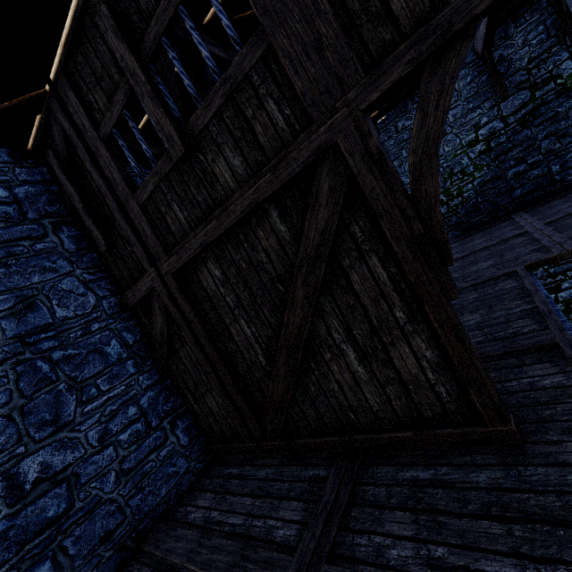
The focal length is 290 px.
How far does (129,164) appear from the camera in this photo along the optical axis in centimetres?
594

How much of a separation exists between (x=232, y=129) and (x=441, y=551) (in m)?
3.79

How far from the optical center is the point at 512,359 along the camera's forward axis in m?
3.43

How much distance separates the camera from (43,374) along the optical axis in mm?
3738

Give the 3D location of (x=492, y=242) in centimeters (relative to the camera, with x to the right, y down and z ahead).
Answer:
(606, -128, 841)

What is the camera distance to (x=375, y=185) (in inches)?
87.2

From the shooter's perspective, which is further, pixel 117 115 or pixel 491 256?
pixel 491 256

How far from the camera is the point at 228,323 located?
3.71 metres

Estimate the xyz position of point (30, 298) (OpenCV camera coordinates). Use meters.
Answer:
(-3.51, 0.18, 3.94)

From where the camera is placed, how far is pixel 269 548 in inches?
107

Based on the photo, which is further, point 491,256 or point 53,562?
point 491,256

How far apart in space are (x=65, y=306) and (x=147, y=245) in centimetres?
163

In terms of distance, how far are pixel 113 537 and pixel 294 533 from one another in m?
2.60

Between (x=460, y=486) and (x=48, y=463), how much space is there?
4.50 m

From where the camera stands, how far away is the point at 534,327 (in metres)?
3.79

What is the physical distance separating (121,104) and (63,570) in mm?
5375

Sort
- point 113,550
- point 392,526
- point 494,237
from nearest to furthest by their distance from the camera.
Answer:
point 392,526 → point 113,550 → point 494,237

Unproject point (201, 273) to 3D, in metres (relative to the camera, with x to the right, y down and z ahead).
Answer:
(-1.08, -0.17, 3.65)

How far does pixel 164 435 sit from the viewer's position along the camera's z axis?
178 inches

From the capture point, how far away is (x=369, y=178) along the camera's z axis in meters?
2.22

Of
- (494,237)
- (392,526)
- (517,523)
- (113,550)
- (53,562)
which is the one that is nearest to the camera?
(517,523)

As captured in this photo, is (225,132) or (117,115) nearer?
(225,132)

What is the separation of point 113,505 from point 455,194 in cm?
1404
